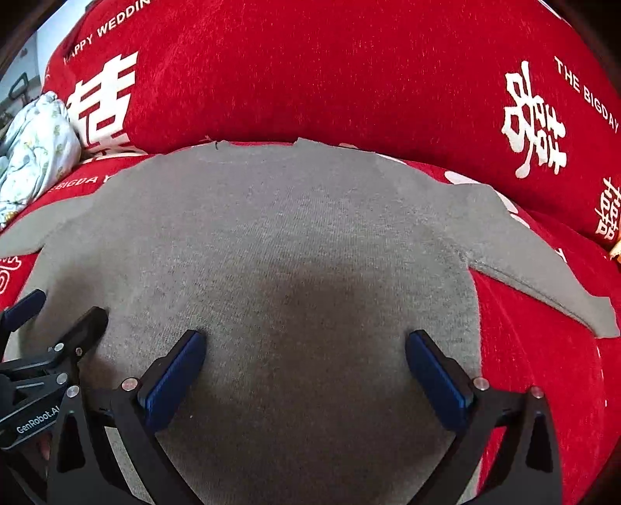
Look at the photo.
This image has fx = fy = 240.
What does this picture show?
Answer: It shows black grippers in front of a grey long-sleeved garment laid out on red fabric with white lettering.
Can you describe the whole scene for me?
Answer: A grey long-sleeved top is spread out over soft red fabric printed with white Chinese characters and English words. Black gripper jaws with blue pads reach in from the bottom of the view, and one part on the left is marked GenRobot.AI. A bunched-up pale patterned cloth sits at the upper left.
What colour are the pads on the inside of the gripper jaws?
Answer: The pads are dark blue.
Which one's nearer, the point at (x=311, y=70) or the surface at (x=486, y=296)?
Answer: The surface at (x=486, y=296).
